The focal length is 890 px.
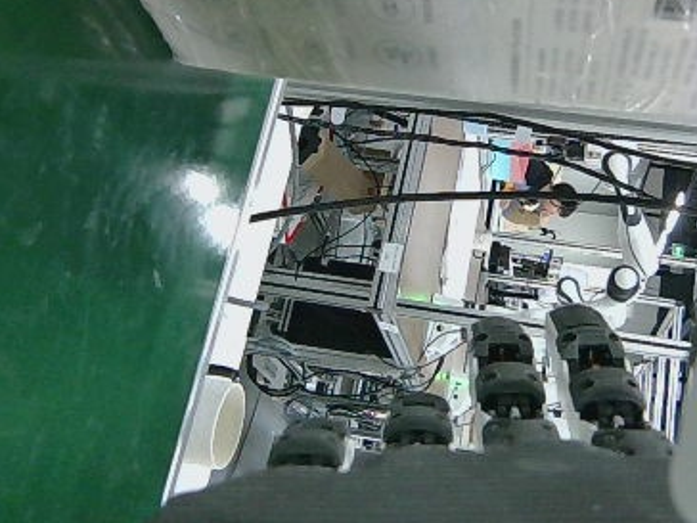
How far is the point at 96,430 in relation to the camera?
0.221 meters

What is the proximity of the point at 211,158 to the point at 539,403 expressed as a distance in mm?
124

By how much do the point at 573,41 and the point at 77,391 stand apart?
0.435 ft

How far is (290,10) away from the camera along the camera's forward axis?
184mm

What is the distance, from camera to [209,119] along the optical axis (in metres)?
0.263

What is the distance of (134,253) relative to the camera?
0.739 ft

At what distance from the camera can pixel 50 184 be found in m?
0.178

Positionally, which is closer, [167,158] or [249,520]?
[249,520]

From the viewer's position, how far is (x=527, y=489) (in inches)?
3.56

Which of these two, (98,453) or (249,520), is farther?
(98,453)

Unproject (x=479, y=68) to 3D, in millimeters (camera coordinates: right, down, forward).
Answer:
(29, -42, 191)

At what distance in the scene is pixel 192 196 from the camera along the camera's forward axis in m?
0.259

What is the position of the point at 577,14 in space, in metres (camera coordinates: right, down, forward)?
(0.044, -0.047, 0.165)

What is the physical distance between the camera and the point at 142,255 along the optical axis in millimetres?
230

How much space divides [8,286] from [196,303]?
11.5cm

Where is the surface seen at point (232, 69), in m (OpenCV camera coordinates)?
(-0.027, -0.045, 0.211)

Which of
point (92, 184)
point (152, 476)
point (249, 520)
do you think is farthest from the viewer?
point (152, 476)

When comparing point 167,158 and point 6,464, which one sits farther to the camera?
point 167,158

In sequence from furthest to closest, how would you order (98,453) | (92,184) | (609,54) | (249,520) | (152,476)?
(152,476)
(98,453)
(92,184)
(609,54)
(249,520)

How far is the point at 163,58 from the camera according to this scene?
0.221 meters

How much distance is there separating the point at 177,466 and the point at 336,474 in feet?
0.681
